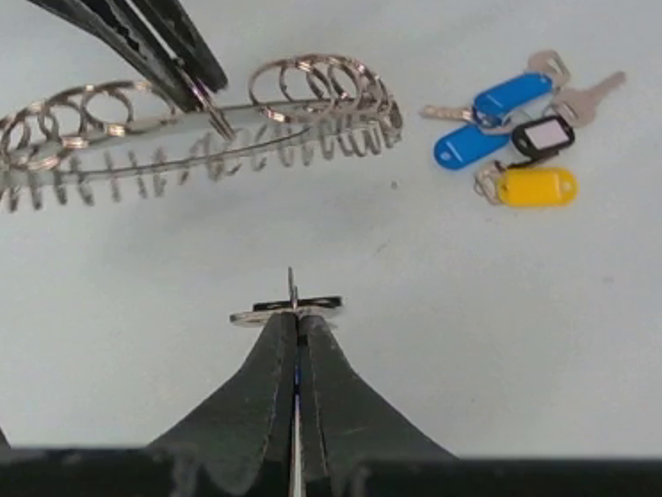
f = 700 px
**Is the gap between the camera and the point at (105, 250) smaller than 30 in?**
yep

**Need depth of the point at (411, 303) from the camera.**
approximately 15.1 in

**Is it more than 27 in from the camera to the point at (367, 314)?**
nope

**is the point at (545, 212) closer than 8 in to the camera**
nope

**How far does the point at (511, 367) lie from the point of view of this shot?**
approximately 15.1 in

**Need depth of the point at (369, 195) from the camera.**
approximately 15.5 in

